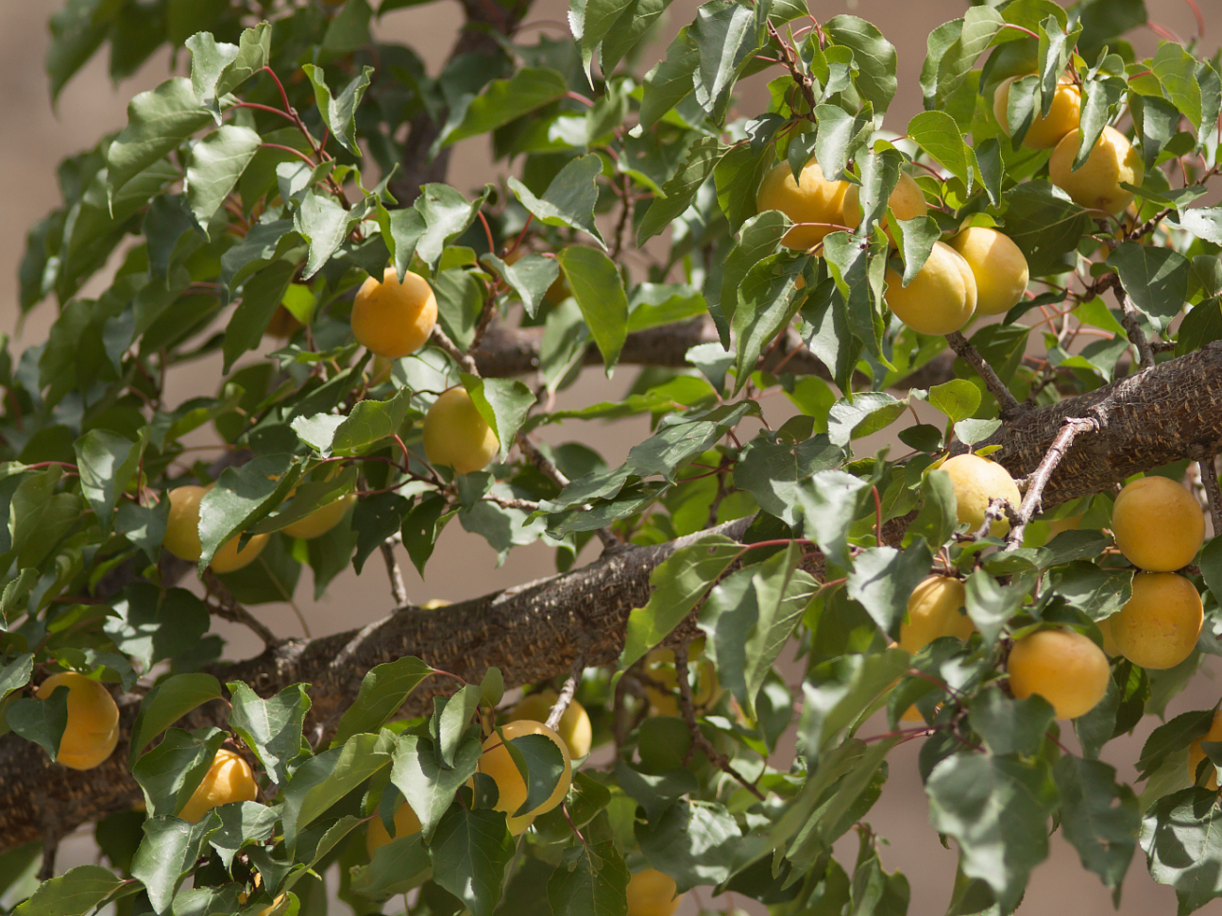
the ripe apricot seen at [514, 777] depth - 0.724 meters
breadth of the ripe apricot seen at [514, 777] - 0.037 meters
